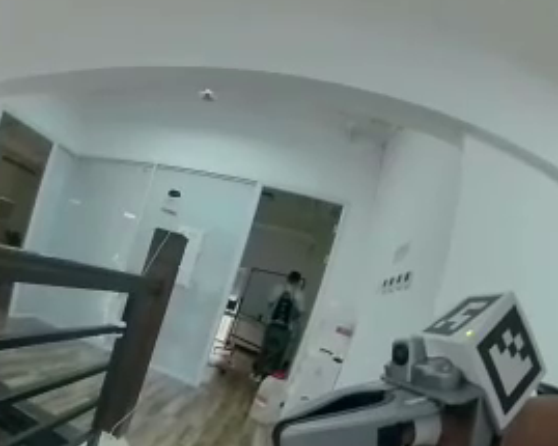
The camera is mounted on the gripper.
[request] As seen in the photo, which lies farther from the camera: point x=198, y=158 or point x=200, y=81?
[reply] Point x=198, y=158.
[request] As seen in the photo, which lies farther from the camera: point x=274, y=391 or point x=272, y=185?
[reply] Point x=272, y=185.
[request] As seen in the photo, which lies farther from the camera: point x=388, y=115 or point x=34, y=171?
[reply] Point x=34, y=171.
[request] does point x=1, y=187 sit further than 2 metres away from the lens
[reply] Yes.
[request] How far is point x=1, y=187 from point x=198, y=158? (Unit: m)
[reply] 3.42 metres.
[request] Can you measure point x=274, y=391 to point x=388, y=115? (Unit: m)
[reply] 2.49 metres.
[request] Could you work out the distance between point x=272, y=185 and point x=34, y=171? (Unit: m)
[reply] 3.79 metres.
